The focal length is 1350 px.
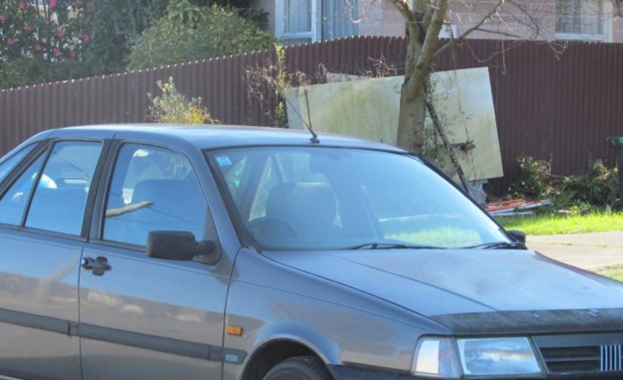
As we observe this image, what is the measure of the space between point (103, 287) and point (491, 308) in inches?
78.6

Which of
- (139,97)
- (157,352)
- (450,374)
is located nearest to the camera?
(450,374)

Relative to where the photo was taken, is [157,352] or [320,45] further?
[320,45]

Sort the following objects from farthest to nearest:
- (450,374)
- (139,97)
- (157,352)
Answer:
1. (139,97)
2. (157,352)
3. (450,374)

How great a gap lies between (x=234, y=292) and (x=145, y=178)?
1.05m

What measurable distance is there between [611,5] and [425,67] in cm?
879

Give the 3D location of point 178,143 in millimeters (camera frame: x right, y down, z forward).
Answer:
(-643, -224, 6536)

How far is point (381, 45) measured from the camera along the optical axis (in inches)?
708

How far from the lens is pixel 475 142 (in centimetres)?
1787

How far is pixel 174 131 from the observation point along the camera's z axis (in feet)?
22.3

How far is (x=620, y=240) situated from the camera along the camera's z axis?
14.6 m

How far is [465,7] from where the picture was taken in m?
19.7

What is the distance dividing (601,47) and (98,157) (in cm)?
1392

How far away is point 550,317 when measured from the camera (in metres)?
5.35

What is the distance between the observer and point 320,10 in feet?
67.7

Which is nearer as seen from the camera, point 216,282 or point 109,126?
point 216,282

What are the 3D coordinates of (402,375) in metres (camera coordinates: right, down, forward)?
(0.35, 0.71, 5.19)

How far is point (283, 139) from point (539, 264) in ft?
4.69

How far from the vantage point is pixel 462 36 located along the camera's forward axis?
13388 millimetres

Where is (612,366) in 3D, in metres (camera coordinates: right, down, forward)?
(1.20, 0.71, 5.39)

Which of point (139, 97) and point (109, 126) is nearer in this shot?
point (109, 126)

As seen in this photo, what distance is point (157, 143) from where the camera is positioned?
6.64 m

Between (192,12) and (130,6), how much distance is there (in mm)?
2304
